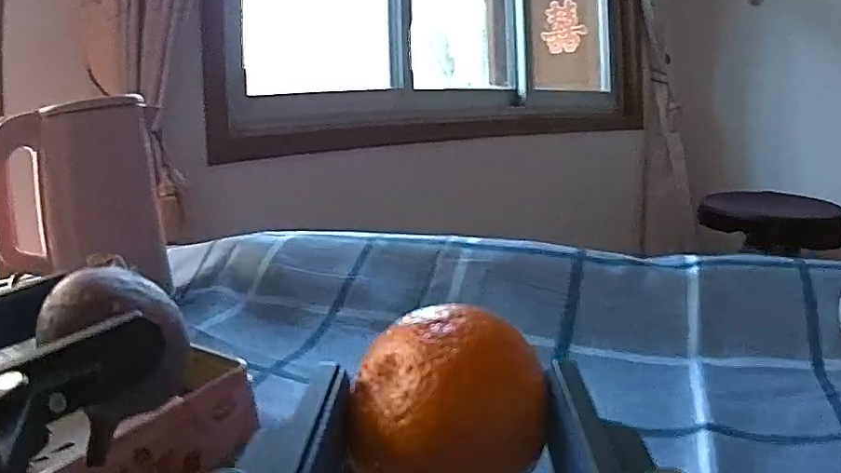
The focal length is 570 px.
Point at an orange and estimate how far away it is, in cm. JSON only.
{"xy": [450, 390], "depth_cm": 10.0}
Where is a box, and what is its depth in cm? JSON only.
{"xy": [170, 445], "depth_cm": 26.2}
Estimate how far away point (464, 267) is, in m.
0.516
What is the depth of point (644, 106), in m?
2.406
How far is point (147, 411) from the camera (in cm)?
14.2
